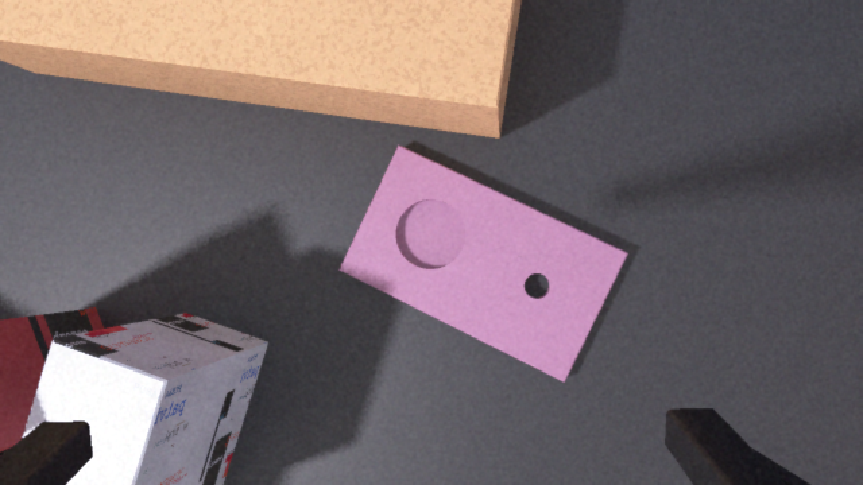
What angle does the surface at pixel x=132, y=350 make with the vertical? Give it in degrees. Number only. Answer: 0
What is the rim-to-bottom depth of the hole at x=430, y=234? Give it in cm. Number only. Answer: 0.4
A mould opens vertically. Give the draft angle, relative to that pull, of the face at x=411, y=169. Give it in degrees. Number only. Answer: 90
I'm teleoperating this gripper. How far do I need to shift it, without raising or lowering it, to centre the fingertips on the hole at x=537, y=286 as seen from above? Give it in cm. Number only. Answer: 4.1
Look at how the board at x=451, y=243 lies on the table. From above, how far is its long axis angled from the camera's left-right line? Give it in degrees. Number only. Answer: 26
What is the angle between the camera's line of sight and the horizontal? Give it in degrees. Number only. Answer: 84
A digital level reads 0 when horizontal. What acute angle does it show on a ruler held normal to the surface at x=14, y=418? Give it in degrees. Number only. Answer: 0
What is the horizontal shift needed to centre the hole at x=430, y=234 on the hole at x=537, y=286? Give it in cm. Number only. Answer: 4.7
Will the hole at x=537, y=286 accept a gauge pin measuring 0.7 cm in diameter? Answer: Yes
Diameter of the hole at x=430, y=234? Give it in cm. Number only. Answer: 2.8
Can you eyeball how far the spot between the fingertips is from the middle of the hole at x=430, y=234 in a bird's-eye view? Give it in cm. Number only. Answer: 4.1
